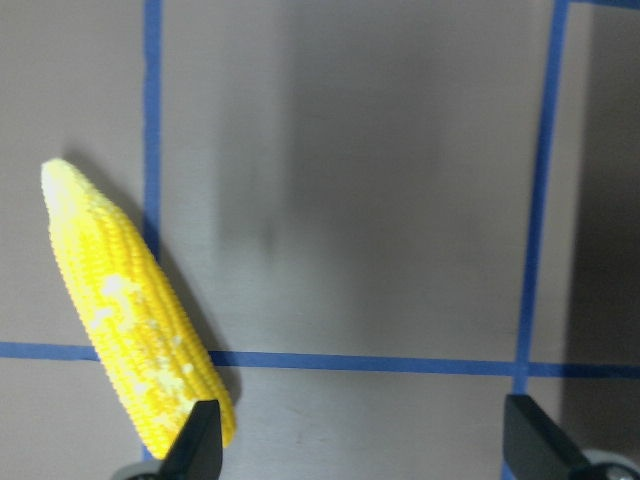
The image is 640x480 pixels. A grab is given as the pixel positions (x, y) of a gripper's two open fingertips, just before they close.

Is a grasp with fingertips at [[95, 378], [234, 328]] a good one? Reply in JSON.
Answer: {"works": true}

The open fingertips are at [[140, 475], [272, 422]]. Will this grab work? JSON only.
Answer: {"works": false, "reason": "off_balance"}

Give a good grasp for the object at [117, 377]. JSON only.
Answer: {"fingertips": [[86, 344], [208, 297]]}

